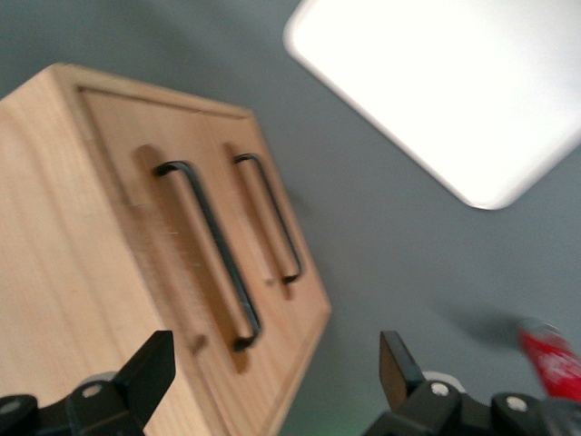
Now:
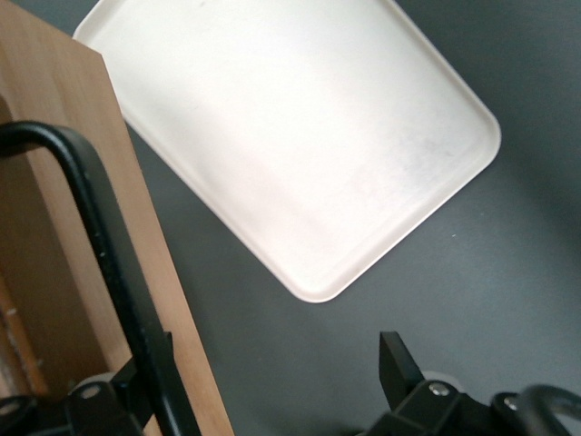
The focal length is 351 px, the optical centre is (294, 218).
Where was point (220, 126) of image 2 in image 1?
[406, 76]
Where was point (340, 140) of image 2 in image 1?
[514, 71]
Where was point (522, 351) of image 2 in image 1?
out of view
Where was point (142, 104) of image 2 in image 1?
[342, 68]
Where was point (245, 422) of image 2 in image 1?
[430, 319]
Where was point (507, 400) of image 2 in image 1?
on the gripper
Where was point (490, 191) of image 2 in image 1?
out of view
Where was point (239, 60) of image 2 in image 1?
[421, 19]
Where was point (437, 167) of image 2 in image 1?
out of view
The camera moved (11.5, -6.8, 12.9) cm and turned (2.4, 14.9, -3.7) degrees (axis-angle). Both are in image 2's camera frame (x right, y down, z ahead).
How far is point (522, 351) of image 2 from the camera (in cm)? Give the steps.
Same point in image 1: out of view, so can't triangulate
Depth by eye: about 38.8 cm
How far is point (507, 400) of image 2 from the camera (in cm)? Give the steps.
Same point in image 1: it moves with the camera, so can't triangulate
Depth by eye: about 9.1 cm
